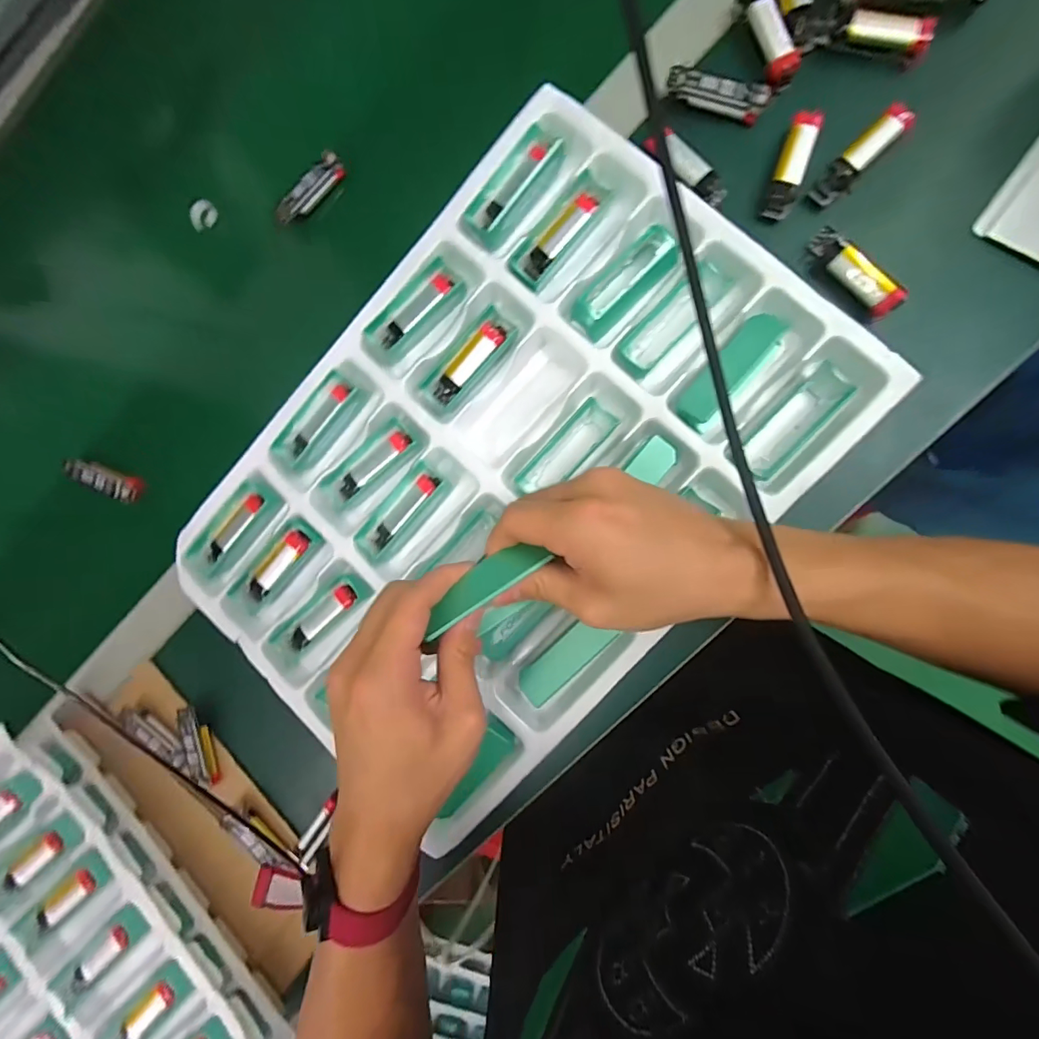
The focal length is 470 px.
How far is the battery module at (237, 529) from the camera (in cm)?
37.2
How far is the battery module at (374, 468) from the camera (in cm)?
35.3
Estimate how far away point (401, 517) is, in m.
0.342
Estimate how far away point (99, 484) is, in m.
0.398
